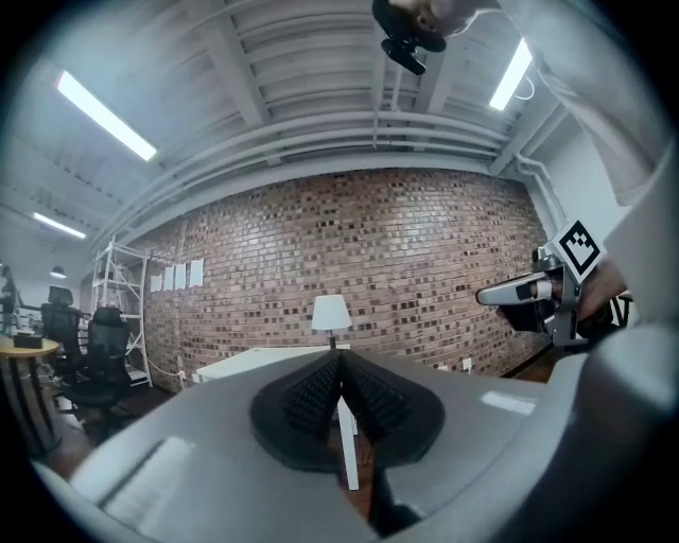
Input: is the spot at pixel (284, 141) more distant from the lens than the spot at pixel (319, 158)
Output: No.
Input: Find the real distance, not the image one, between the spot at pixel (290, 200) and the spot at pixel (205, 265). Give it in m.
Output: ~1.1m.
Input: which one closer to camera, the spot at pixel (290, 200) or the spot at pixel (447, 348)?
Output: The spot at pixel (447, 348).
